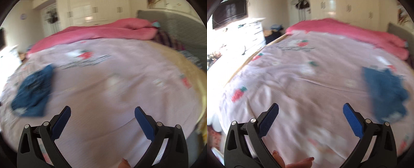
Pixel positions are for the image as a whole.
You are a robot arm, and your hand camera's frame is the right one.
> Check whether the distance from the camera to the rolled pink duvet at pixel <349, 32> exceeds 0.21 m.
Yes
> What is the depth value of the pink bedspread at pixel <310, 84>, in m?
0.228 m
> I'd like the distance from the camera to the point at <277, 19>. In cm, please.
177.1 cm
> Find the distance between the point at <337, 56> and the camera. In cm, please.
32.6 cm
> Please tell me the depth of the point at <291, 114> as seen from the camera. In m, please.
0.157 m
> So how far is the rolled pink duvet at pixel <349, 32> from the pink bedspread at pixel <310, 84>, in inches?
24.7 in
